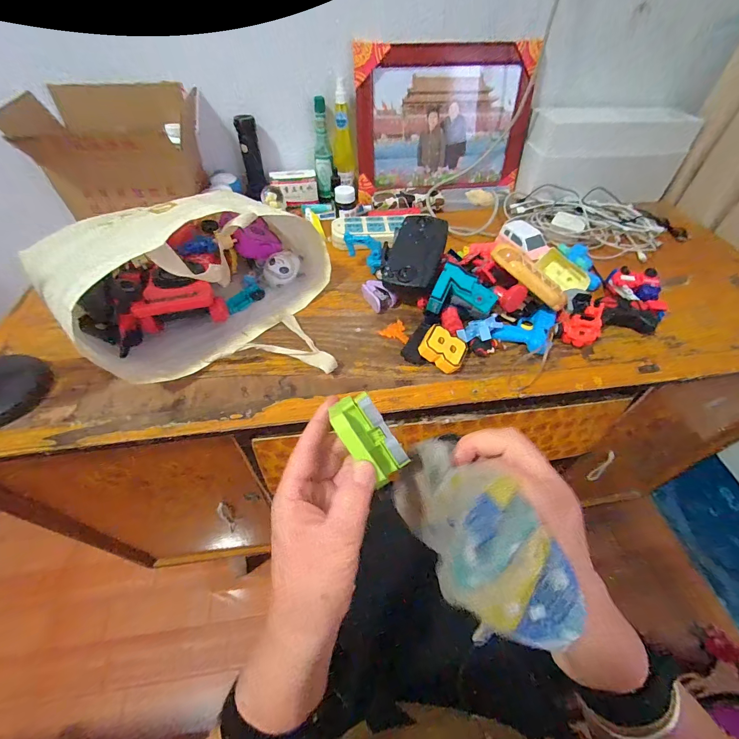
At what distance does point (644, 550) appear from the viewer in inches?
47.92

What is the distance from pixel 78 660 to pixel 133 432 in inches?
38.72

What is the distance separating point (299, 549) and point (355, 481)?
0.057 metres

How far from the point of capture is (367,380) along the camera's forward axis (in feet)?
1.569

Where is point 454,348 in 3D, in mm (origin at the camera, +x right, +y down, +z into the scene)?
(119, -29, 489)

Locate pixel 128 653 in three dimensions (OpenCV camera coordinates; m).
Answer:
(-0.664, 0.783, 0.969)

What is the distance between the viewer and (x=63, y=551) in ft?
3.473

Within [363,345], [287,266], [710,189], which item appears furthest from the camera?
[710,189]

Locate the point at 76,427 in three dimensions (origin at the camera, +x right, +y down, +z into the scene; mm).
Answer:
(-369, 73, 442)

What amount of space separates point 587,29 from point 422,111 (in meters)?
0.359

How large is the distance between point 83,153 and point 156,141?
0.114 m

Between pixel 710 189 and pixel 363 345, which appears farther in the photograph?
pixel 710 189

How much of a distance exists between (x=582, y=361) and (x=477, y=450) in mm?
361

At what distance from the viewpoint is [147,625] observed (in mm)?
1011

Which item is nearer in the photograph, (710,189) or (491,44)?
(491,44)

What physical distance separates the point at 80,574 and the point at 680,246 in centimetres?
178.9

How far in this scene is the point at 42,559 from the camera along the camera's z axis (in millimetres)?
1029

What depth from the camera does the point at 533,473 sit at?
227mm

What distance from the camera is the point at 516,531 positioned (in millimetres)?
187

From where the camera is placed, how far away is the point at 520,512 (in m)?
0.194

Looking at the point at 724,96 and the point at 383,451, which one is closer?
the point at 383,451

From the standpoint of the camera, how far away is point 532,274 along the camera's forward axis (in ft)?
1.643

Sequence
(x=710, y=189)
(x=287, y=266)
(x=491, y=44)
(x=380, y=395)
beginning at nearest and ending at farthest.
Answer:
(x=380, y=395) < (x=287, y=266) < (x=491, y=44) < (x=710, y=189)
